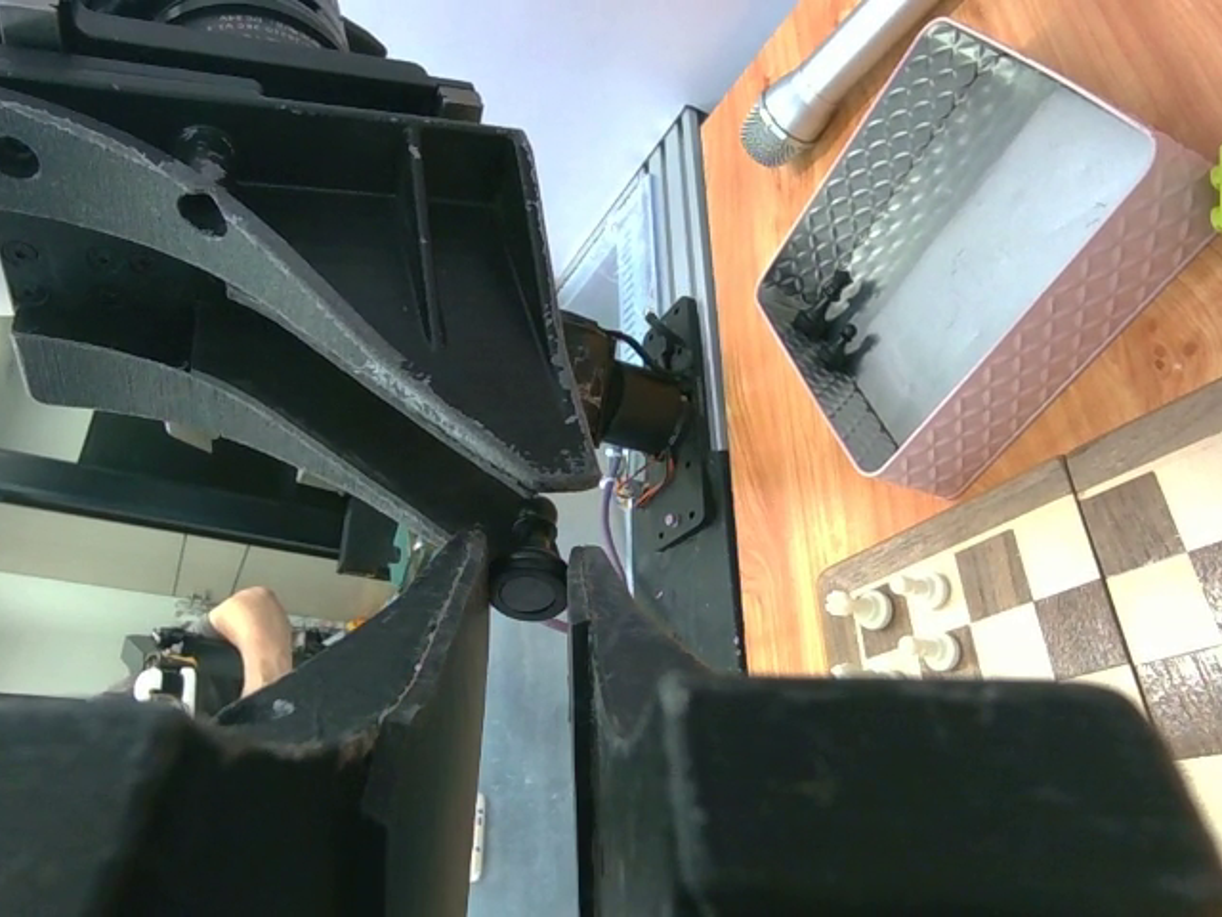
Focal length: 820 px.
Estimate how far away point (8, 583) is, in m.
3.945
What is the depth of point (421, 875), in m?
0.069
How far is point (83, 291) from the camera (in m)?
0.171
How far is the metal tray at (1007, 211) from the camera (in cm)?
36.4
